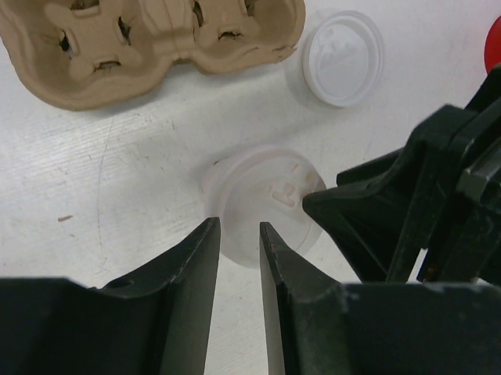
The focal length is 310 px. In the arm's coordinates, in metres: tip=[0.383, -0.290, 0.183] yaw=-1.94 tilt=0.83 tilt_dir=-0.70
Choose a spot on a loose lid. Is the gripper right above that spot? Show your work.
Loose lid: at (344, 55)
Where the gripper would land: (216, 209)
Gap right in the image ~ 0.162 m
Gap up in the image ~ 0.142 m
Image right, in the arm's axes = (cos(yaw), sin(yaw)) = (cos(-1.94), sin(-1.94)) = (-0.361, -0.933)
Image up, in the arm's axes = (-sin(yaw), cos(yaw)) = (0.933, -0.361)
Move = gap right * image right + gap up * image up = 0.162 * (-0.361, -0.933) + 0.142 * (0.933, -0.361) = (0.074, -0.202) m
Target = tip + move = (0.383, -0.290) + (0.074, -0.202) = (0.457, -0.492) m
Length of the move = sqrt(0.074**2 + (-0.202)**2) = 0.215 m
Lined up (within 0.02 m)? 0.215 >= 0.02, so no
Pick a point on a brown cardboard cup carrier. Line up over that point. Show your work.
Brown cardboard cup carrier: at (157, 40)
Where the gripper would land: (216, 209)
Gap right in the image ~ -0.032 m
Gap up in the image ~ 0.118 m
Image right, in the arm's axes = (cos(yaw), sin(yaw)) = (cos(-1.94), sin(-1.94)) = (-0.361, -0.933)
Image up, in the arm's axes = (-sin(yaw), cos(yaw)) = (0.933, -0.361)
Move = gap right * image right + gap up * image up = -0.032 * (-0.361, -0.933) + 0.118 * (0.933, -0.361) = (0.122, -0.013) m
Target = tip + move = (0.383, -0.290) + (0.122, -0.013) = (0.505, -0.303) m
Length of the move = sqrt(0.122**2 + (-0.013)**2) = 0.123 m
Lined up to begin with (within 0.02 m)? 0.123 >= 0.02, so no
